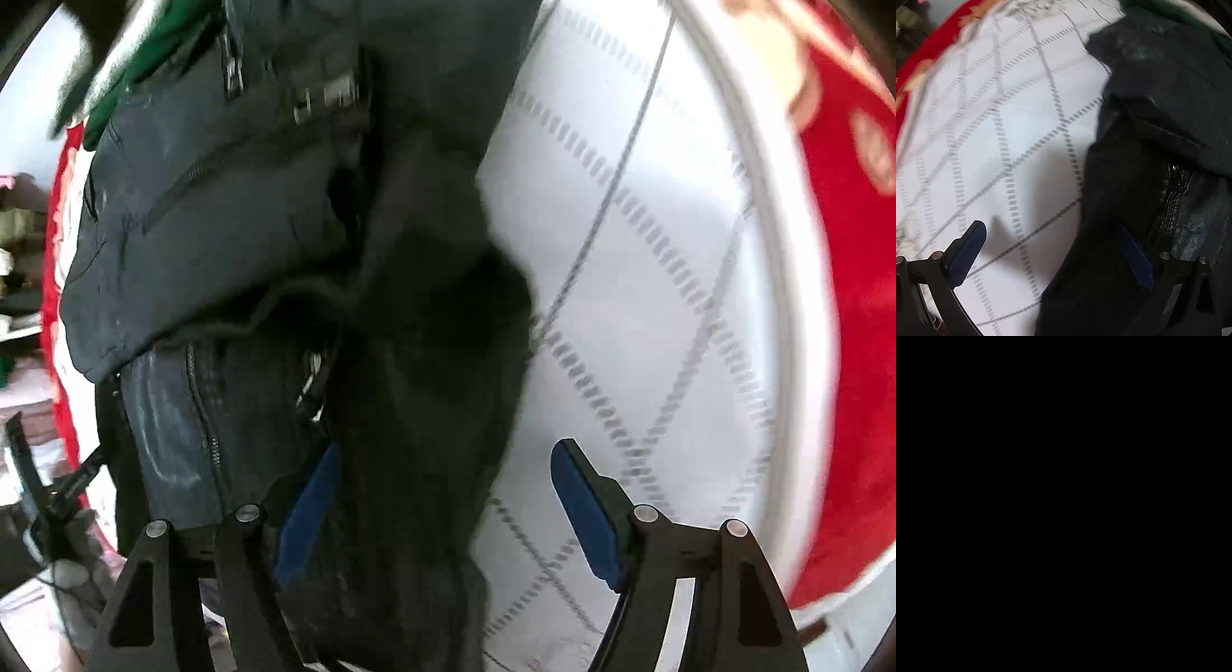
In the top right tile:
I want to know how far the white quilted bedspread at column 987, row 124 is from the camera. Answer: approx. 5.5 inches
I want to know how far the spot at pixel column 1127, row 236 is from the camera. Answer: approx. 3.4 inches
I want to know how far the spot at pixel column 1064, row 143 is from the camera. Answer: approx. 5.1 inches
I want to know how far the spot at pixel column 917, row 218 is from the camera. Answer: approx. 5.1 inches
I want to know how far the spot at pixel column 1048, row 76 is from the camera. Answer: approx. 5.7 inches
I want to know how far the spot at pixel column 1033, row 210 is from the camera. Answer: approx. 4.8 inches
